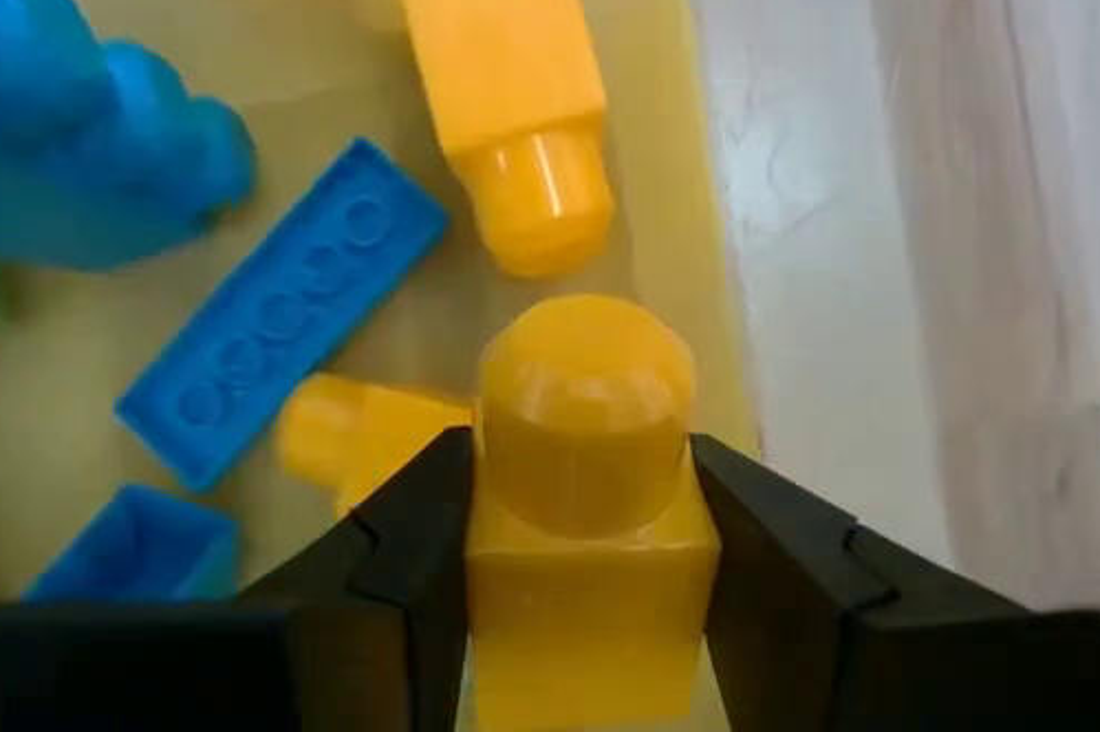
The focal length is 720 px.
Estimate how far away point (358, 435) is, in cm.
16.2
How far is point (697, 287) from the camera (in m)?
0.191
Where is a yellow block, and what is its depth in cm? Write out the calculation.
Location: (501, 38)
Edge pixels: (437, 125), (601, 81)
Span in pixels = sqrt((601 - 437)**2 + (125 - 81)**2) = 170 px
True span ~ 3.0 cm
Depth = focal length * true span / span in pixels = 720 * 3.0 / 170 = 12.7 cm
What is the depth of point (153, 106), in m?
0.142
